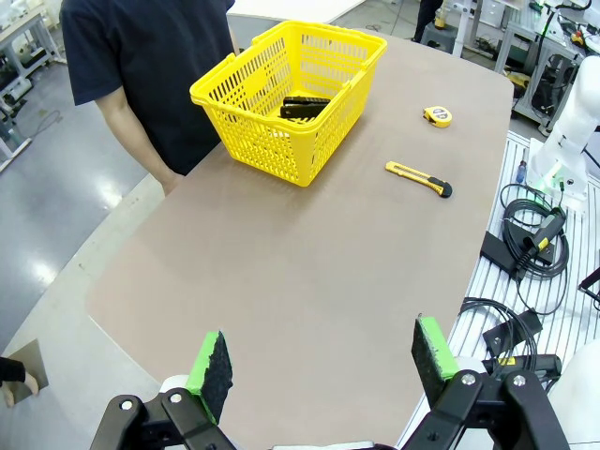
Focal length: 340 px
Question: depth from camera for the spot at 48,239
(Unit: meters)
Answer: approx. 1.74 meters

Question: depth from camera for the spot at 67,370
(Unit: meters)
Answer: approx. 1.26 meters

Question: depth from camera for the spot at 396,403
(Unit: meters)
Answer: approx. 0.44 meters

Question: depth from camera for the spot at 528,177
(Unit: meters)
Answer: approx. 0.82 meters

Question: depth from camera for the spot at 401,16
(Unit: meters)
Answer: approx. 2.99 meters

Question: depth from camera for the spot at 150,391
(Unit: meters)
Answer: approx. 1.23 meters

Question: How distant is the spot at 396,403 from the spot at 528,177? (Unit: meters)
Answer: approx. 0.76 meters

